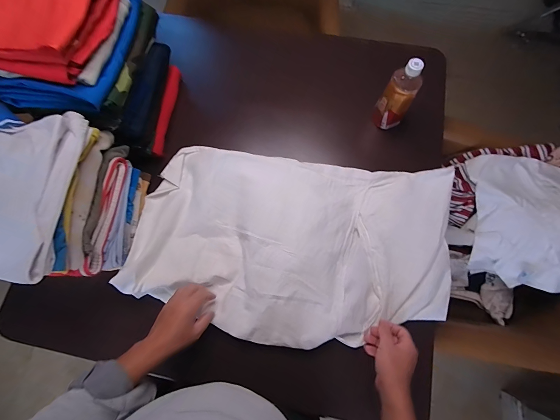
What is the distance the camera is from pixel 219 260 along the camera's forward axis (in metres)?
0.616

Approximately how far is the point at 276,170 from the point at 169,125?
355mm

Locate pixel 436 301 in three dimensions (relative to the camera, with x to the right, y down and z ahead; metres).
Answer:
(0.334, 0.196, 0.573)

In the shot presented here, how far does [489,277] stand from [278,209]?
73.0 cm

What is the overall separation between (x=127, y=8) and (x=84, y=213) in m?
0.432

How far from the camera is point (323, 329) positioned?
1.811 feet

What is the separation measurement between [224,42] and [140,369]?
175.8cm

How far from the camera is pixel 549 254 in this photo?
717 mm

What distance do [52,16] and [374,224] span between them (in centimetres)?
72.7

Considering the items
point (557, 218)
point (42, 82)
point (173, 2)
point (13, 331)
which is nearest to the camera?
point (42, 82)

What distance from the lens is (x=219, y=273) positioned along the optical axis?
24.14 inches

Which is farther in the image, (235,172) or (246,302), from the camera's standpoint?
(235,172)

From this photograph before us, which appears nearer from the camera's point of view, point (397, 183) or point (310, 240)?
point (310, 240)

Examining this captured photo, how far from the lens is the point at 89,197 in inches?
20.40

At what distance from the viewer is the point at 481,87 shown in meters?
1.533

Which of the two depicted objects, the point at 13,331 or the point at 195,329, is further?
the point at 13,331

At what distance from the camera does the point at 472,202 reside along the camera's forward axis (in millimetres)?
832

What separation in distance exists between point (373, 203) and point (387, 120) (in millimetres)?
216

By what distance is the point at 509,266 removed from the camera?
0.748 meters

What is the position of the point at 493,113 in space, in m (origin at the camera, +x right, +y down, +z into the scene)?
(1.089, -0.493, 1.365)

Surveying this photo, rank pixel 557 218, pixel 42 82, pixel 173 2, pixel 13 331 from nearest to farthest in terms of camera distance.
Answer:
pixel 42 82 → pixel 13 331 → pixel 557 218 → pixel 173 2

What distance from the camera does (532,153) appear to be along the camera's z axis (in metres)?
0.822

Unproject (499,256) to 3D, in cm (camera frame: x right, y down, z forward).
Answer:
(62.8, 13.4, 76.5)
